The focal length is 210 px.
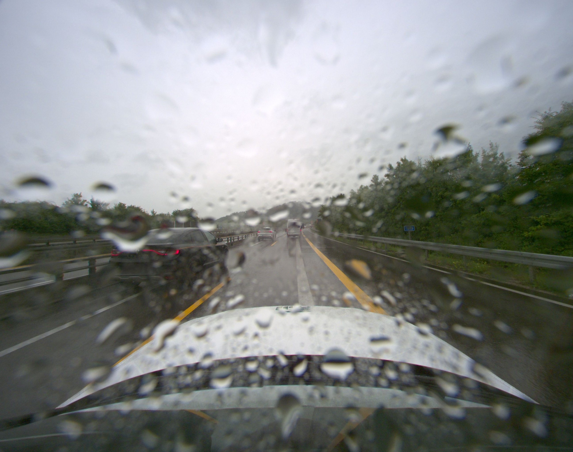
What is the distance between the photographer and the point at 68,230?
118 feet

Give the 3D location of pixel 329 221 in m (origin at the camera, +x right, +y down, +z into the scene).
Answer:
(10.83, -0.79, 59.39)

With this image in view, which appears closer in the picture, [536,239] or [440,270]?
[440,270]

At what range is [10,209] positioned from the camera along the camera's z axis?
28.6m

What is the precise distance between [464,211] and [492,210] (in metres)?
1.35

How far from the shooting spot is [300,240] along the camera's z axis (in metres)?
28.1

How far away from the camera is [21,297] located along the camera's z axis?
4.09m

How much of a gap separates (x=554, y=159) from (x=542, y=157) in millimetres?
718

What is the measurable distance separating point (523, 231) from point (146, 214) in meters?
73.7

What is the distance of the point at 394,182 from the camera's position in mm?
19337

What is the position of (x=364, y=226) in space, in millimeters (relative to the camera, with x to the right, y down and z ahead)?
(9673, 259, 28131)

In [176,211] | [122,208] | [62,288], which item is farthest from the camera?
[176,211]

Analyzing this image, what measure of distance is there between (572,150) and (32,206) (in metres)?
55.5

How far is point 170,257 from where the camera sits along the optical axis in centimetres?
454

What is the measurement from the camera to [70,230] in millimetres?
35772

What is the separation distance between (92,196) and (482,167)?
58389 millimetres

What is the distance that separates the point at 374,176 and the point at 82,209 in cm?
5091

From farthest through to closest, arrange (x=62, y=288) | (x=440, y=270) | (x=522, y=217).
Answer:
(x=522, y=217), (x=440, y=270), (x=62, y=288)

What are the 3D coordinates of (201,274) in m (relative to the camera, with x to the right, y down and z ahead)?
(-2.62, 1.46, 6.34)

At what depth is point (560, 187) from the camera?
7.55 meters

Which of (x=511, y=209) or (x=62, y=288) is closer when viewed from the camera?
(x=62, y=288)

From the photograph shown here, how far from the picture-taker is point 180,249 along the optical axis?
500 cm

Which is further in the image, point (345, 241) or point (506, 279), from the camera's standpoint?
point (345, 241)
